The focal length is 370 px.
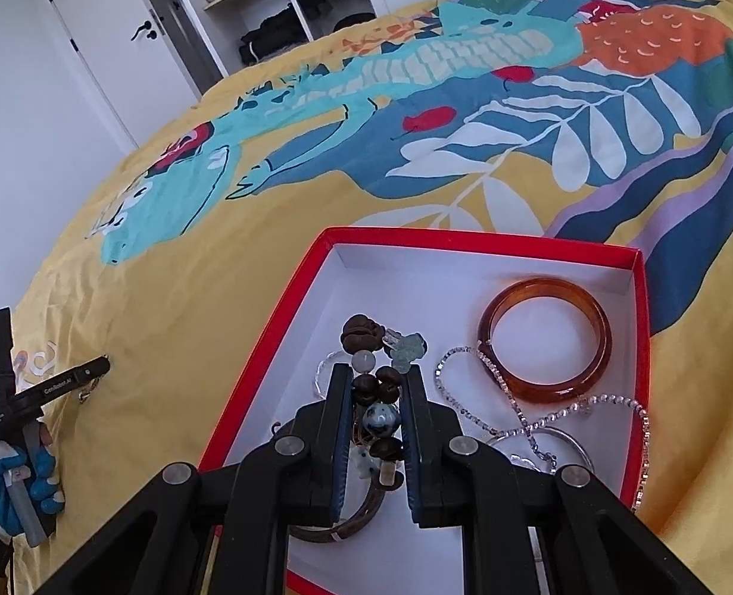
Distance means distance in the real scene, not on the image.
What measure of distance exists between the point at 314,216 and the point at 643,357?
0.282 meters

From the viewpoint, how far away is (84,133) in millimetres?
1626

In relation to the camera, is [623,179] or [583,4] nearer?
[623,179]

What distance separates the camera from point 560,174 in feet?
0.817

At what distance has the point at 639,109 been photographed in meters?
0.252

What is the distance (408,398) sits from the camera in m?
0.101

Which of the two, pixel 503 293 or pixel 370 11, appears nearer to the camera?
pixel 503 293

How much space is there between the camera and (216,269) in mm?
344

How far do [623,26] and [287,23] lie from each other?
4.538 ft

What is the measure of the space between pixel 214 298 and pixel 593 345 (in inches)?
11.90

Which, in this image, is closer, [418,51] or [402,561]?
[402,561]

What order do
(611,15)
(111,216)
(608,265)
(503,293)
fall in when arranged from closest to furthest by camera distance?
1. (608,265)
2. (503,293)
3. (611,15)
4. (111,216)

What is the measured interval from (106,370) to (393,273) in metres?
0.326

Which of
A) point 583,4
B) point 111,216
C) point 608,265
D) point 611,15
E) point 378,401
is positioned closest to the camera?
point 378,401

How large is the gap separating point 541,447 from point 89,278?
64.0 cm

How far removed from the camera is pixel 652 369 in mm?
145

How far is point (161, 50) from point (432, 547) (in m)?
2.056

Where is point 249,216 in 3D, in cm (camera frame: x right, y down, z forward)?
(-12.6, -8.6, 37.5)

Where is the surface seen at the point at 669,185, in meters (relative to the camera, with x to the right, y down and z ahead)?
(0.220, -0.079, 0.190)

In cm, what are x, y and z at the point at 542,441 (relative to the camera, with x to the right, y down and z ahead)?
(8.7, 7.3, 15.7)

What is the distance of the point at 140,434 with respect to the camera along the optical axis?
0.825 feet

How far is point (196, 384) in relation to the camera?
10.37 inches

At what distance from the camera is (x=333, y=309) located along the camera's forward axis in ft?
0.844
